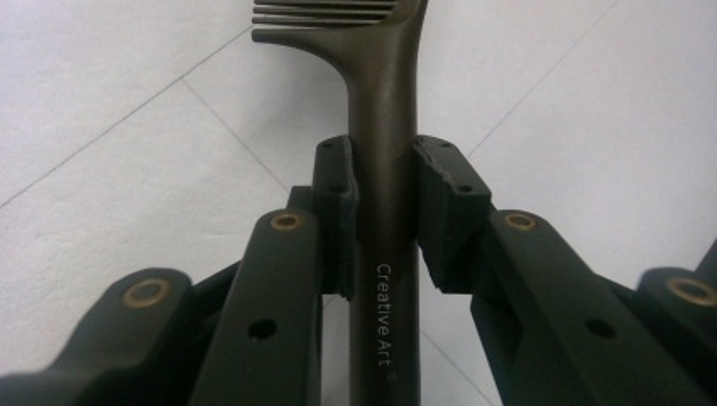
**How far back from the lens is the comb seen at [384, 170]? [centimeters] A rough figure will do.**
10 centimeters.

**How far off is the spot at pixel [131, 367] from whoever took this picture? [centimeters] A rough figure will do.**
5 centimeters.

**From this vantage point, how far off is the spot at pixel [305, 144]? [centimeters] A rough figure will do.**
14 centimeters.

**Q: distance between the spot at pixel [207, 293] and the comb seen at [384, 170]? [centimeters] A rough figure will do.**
5 centimeters.

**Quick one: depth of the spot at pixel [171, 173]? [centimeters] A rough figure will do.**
12 centimeters.

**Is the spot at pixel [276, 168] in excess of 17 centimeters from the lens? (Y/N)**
N.

